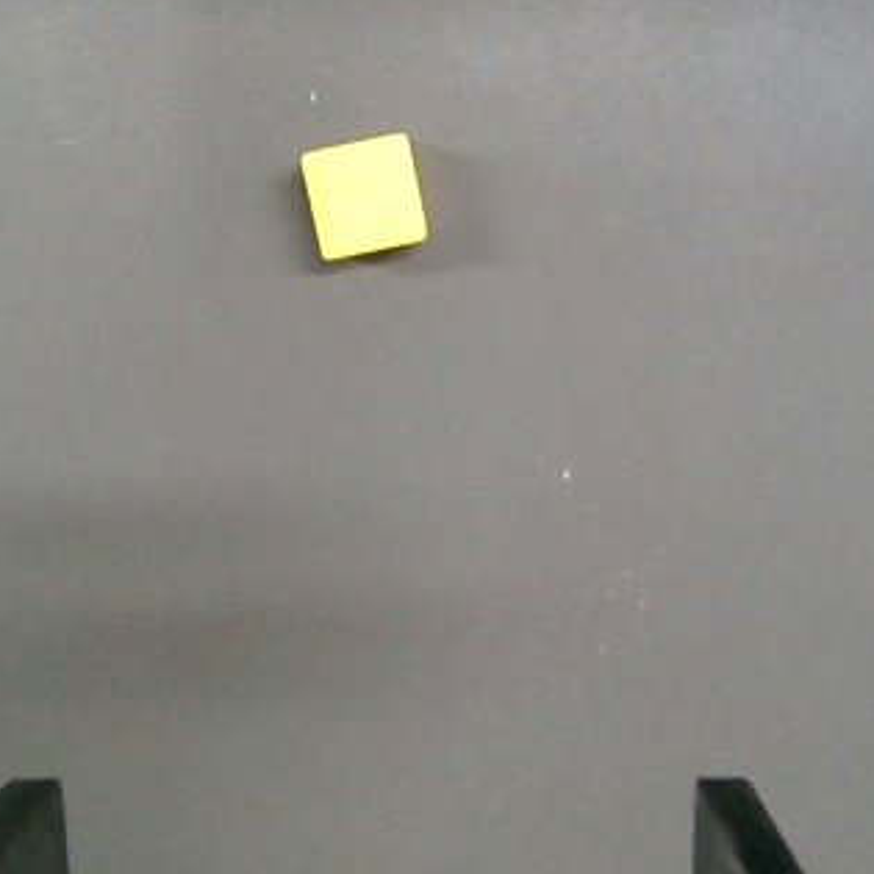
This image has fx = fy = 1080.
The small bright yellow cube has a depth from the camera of 50.3 centimeters.
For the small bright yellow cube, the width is 4.9 centimeters.
